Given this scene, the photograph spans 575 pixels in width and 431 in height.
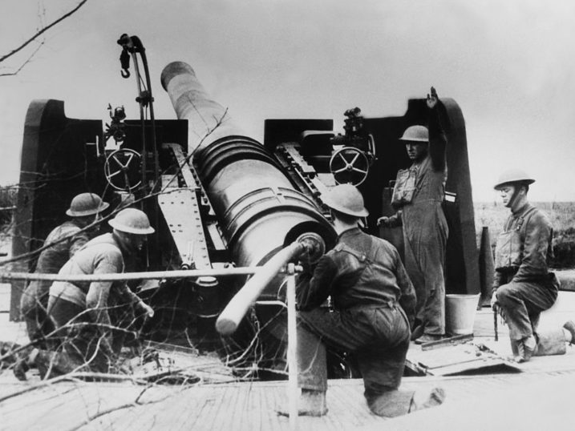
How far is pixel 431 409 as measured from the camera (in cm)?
329

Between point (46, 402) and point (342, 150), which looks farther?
point (342, 150)

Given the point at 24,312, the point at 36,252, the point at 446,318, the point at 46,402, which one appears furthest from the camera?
the point at 446,318

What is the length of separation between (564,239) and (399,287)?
288cm

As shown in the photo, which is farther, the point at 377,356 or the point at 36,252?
the point at 377,356

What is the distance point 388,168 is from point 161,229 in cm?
219

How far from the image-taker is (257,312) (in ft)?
15.7

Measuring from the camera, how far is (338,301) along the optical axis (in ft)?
12.5

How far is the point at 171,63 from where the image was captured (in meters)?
7.20

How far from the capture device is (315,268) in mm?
3728

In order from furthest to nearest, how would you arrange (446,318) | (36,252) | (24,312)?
(446,318) → (24,312) → (36,252)

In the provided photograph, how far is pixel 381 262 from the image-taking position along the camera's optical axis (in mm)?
3891

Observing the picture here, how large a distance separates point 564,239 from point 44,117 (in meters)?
4.50

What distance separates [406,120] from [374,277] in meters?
3.31

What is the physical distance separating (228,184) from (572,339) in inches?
113

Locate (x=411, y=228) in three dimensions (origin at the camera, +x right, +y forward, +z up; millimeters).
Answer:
(996, 6079, -107)

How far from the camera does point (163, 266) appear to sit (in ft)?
19.7

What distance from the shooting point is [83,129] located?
6.65 metres

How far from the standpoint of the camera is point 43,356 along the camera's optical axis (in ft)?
13.6

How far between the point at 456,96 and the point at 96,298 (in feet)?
11.3

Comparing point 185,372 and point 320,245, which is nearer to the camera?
point 185,372

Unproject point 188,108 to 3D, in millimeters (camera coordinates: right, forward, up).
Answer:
(-961, 7292, 1034)

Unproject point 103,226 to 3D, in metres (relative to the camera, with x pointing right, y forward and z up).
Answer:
(-1.57, 6.41, -0.09)
